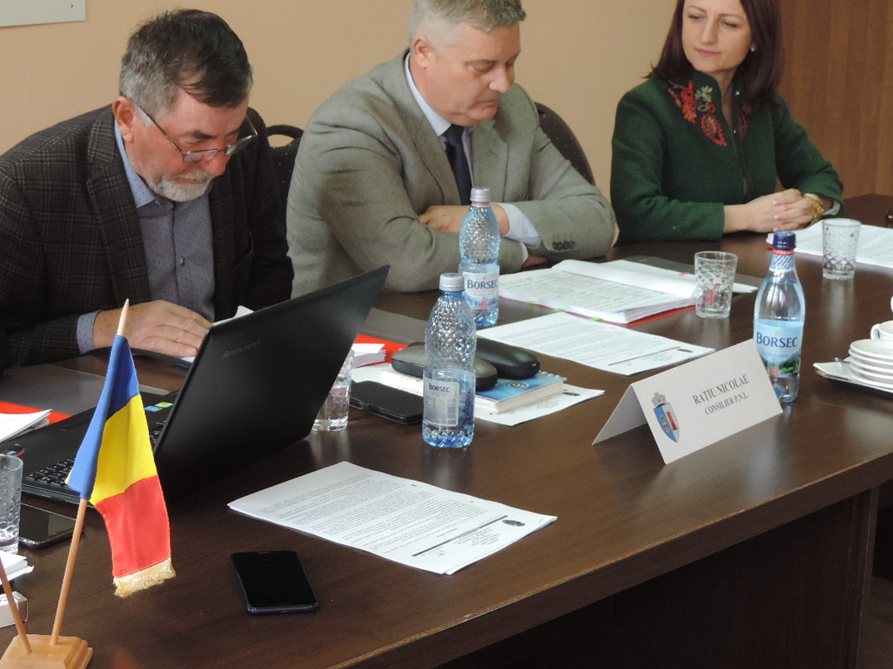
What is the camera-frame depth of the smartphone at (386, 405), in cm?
242.9
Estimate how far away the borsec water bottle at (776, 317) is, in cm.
245.6
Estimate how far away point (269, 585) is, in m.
1.798
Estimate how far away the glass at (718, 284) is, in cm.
290.1
